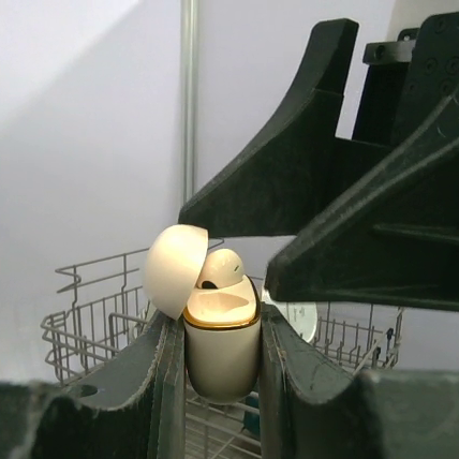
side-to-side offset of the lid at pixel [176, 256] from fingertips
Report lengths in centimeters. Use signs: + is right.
-1.2

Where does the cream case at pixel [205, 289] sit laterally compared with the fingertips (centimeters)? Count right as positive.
-0.5

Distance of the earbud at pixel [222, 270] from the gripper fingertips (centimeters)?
3.0

